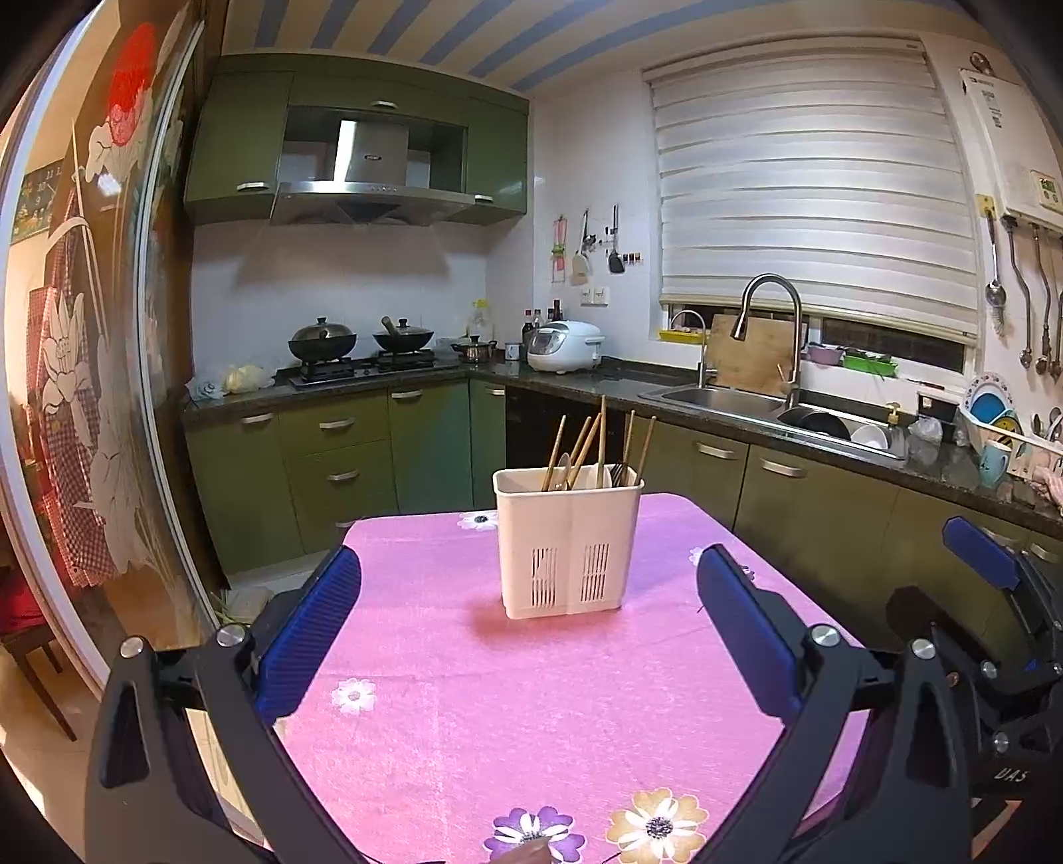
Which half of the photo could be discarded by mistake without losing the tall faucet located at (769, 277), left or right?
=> left
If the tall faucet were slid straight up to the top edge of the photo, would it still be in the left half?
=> no
